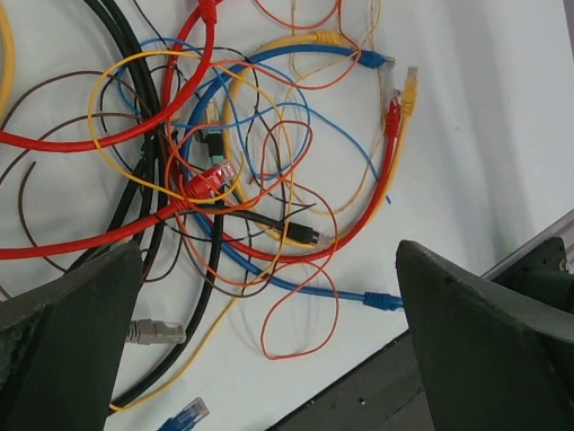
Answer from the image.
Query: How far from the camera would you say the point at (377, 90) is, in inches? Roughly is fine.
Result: 16 inches
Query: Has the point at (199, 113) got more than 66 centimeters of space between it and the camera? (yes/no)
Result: No
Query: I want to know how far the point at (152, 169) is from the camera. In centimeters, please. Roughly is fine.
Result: 27 centimeters
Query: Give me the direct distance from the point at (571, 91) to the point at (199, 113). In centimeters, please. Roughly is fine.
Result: 54 centimeters
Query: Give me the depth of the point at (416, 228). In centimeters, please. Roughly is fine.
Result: 43 centimeters
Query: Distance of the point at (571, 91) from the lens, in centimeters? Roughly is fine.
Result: 59 centimeters
